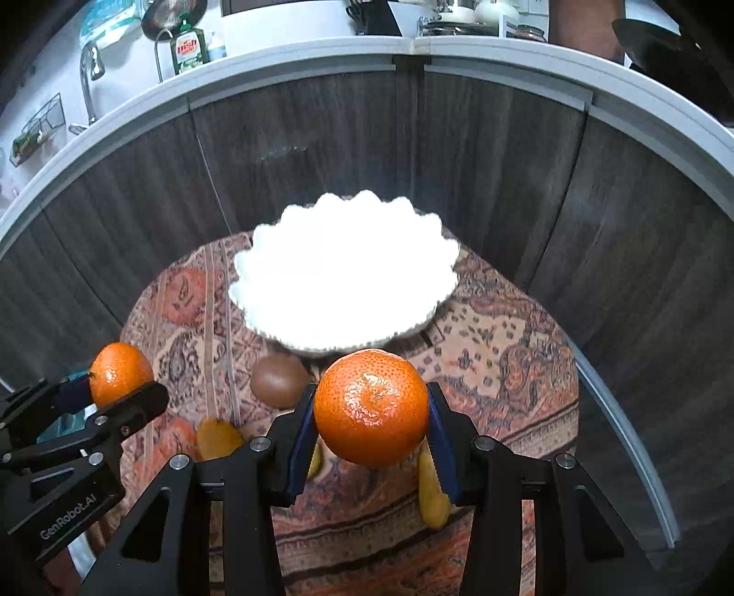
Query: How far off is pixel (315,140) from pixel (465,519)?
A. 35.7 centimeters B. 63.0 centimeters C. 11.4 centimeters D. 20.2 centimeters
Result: B.
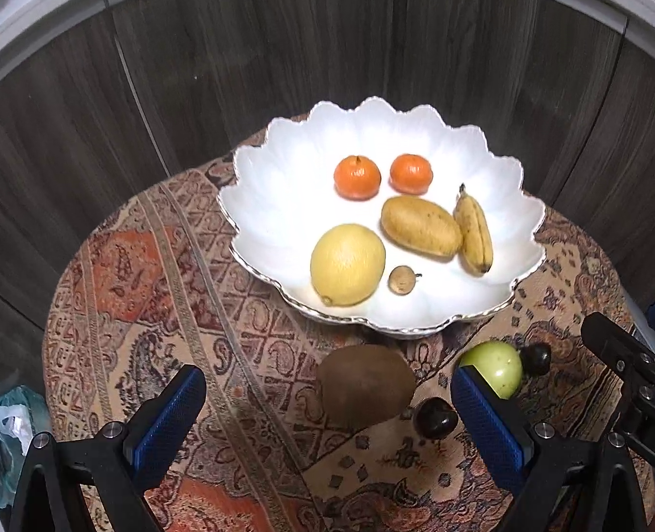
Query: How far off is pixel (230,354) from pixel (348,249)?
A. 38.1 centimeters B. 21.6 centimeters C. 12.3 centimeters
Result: C.
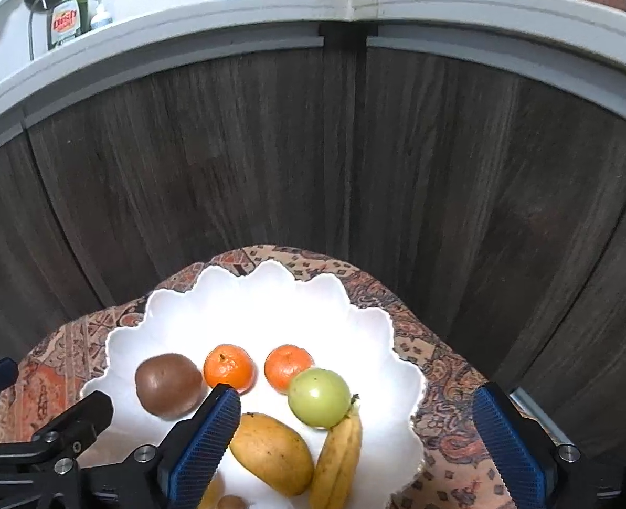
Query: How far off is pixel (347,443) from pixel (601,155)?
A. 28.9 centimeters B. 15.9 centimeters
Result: A.
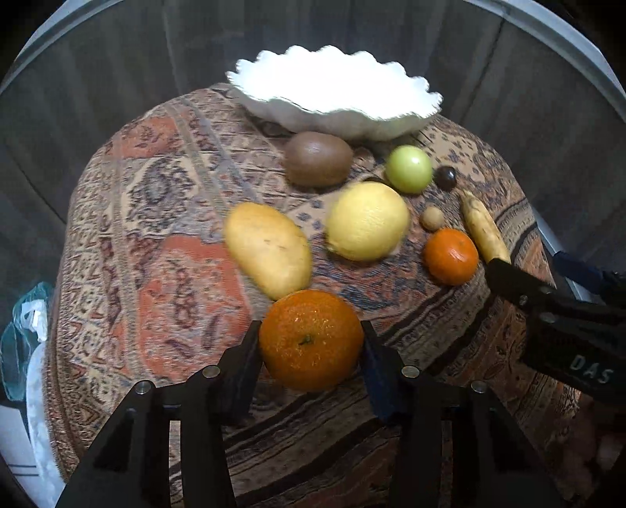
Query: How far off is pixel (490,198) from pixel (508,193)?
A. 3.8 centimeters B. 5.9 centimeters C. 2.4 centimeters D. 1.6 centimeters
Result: B.
